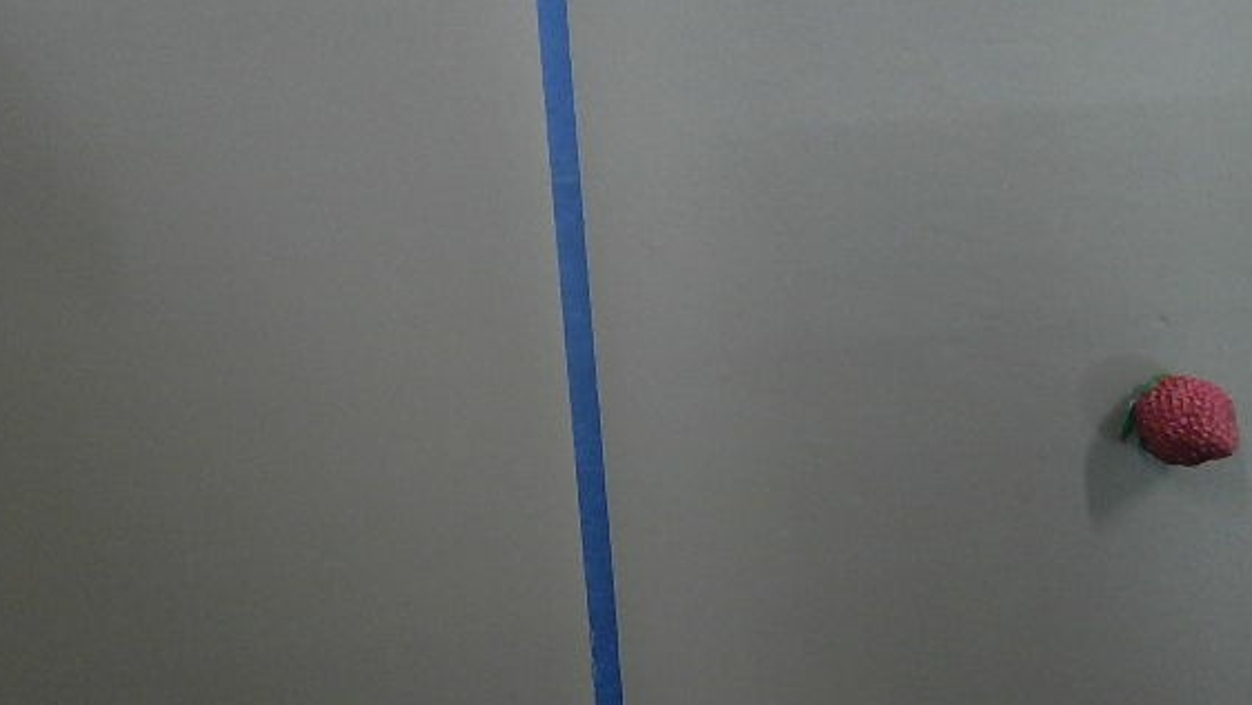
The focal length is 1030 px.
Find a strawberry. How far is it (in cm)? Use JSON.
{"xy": [1184, 416], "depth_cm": 34.1}
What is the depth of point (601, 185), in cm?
34.8
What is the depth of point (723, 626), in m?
0.36
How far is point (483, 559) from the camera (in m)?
0.35
